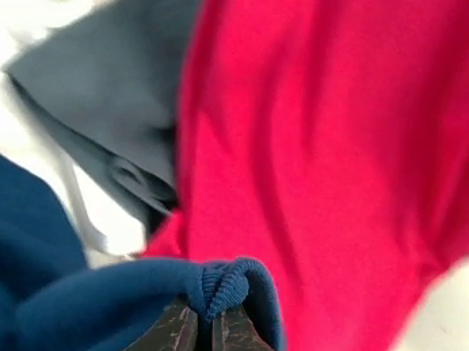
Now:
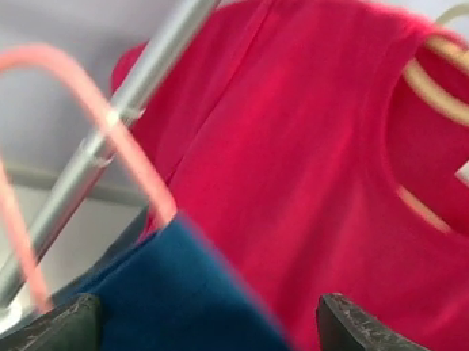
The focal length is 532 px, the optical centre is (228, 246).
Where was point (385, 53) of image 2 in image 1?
out of view
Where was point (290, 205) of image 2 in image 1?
out of view
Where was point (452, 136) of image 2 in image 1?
out of view
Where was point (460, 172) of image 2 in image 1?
out of view
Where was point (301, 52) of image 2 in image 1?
out of view
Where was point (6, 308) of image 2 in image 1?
out of view
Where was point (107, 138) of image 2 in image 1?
out of view
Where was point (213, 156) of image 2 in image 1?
out of view
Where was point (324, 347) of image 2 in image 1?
on the gripper
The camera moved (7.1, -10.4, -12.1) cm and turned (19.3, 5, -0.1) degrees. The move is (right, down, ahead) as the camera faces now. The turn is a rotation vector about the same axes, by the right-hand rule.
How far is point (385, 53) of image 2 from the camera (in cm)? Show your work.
Same point in image 1: out of view, so can't triangulate
Estimated depth ≈ 38.1 cm
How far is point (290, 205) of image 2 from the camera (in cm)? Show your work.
Same point in image 1: out of view, so can't triangulate
Estimated depth ≈ 43.6 cm
